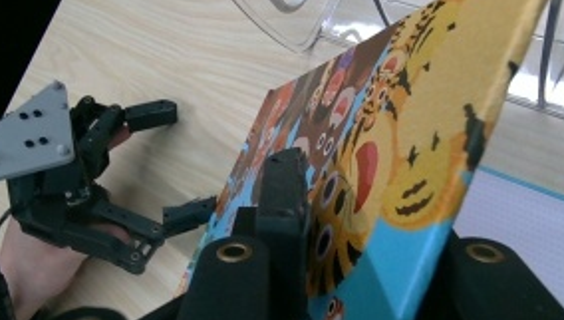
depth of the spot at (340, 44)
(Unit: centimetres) 30.7 centimetres.
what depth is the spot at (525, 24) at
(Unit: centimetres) 6.3 centimetres.
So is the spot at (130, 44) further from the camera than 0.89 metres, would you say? No.
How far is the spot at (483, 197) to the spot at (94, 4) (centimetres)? 43.9 centimetres.
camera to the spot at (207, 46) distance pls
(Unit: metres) 0.373 metres.
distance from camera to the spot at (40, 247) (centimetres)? 30.6 centimetres.
